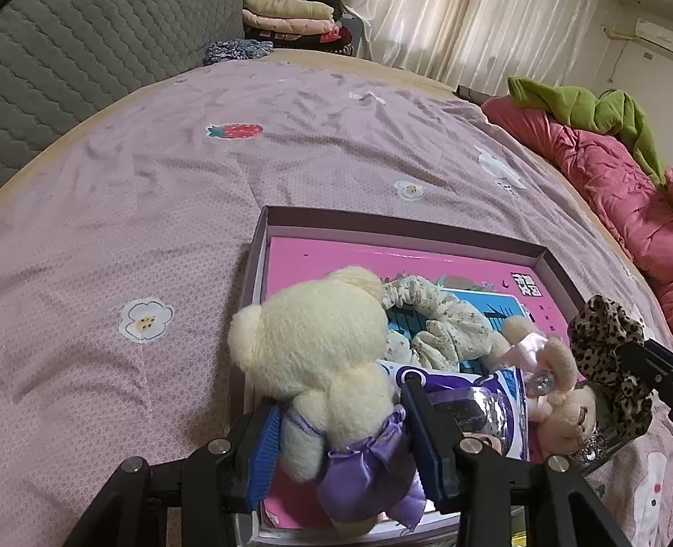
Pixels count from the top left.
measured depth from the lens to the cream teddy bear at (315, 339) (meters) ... 0.096
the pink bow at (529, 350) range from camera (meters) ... 0.159
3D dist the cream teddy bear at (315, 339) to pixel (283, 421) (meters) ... 0.031
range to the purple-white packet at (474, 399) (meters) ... 0.124
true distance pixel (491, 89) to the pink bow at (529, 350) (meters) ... 2.935
